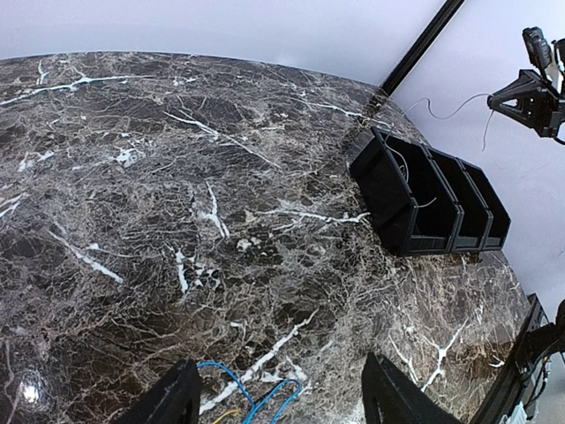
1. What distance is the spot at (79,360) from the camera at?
approximately 17.6 cm
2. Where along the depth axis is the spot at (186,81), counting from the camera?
approximately 41.8 cm
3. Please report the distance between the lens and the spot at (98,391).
approximately 17.0 cm
